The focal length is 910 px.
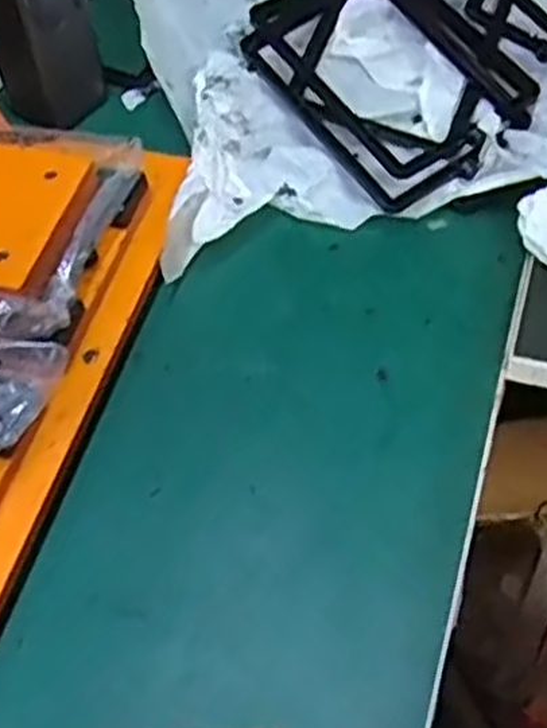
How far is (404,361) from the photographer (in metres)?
0.506

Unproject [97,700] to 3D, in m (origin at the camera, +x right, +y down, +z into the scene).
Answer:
(-0.079, 0.153, 0.413)

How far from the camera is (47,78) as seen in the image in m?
0.602

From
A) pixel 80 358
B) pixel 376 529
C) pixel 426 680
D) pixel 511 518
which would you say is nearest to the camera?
pixel 426 680

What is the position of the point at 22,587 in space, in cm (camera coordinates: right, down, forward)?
(-12.0, 10.7, 43.8)

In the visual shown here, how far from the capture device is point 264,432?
485 millimetres

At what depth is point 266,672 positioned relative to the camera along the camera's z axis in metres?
0.409

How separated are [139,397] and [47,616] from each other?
124mm

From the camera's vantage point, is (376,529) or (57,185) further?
(57,185)

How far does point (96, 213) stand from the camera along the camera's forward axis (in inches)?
20.46

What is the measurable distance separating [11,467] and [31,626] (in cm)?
7.7

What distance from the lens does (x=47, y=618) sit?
16.94 inches

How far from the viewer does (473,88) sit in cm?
59.4

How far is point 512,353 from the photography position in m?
0.489

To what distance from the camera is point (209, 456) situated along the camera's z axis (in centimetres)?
47.4

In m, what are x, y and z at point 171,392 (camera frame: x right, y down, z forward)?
(-0.056, 0.015, 0.499)

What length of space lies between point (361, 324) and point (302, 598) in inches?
6.73

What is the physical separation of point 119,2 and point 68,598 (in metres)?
0.453

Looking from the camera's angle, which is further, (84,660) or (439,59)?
(439,59)

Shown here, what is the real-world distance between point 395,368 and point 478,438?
2.43 inches

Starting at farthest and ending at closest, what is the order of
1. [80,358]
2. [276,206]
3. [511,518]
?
1. [511,518]
2. [276,206]
3. [80,358]

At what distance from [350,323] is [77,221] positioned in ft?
0.539
